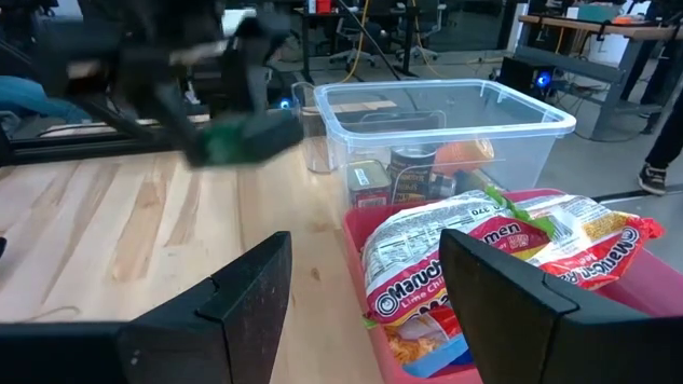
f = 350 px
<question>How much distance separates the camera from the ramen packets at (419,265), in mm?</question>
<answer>234 millimetres from the camera.</answer>
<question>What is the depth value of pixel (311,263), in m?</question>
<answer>Somewhere near 0.387 metres.</answer>
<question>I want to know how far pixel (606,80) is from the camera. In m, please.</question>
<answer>That's 2.586 metres.</answer>
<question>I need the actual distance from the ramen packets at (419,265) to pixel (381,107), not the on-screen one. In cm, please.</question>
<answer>They're about 29.2 centimetres apart.</answer>
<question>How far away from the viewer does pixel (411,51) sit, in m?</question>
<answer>The camera is 4.468 metres from pixel (411,51).</answer>
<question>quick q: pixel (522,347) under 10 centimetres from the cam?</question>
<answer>yes</answer>
